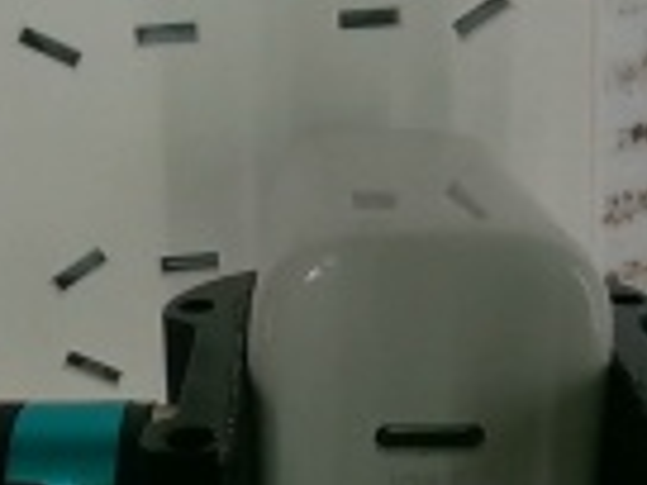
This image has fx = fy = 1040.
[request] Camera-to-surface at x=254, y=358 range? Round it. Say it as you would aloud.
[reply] Nine centimetres
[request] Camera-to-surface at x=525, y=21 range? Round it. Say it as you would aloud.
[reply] Thirteen centimetres
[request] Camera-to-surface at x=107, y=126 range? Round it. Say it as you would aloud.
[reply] Thirteen centimetres
